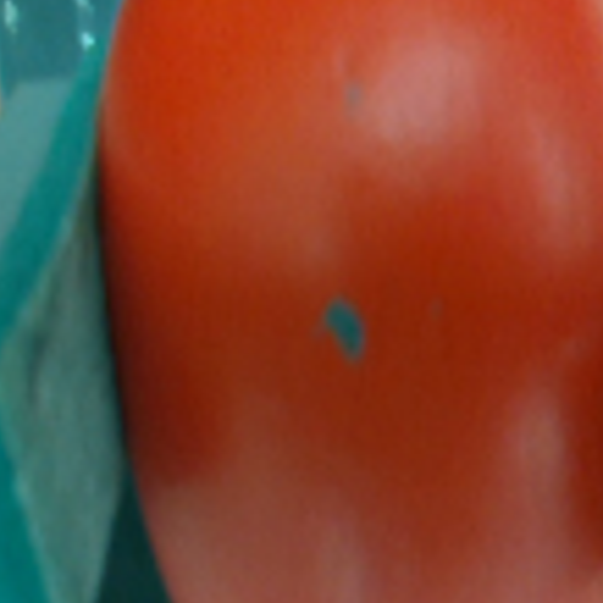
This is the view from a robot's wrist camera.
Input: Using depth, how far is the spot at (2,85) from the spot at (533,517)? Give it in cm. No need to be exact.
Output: 18 centimetres
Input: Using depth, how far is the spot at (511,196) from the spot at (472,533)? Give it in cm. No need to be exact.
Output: 2 centimetres
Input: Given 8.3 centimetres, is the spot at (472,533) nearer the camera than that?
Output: Yes
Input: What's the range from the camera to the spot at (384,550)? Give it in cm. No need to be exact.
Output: 6 centimetres
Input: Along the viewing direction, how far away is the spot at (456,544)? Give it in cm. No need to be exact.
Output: 6 centimetres
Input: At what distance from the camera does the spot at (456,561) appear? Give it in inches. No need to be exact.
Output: 2 inches
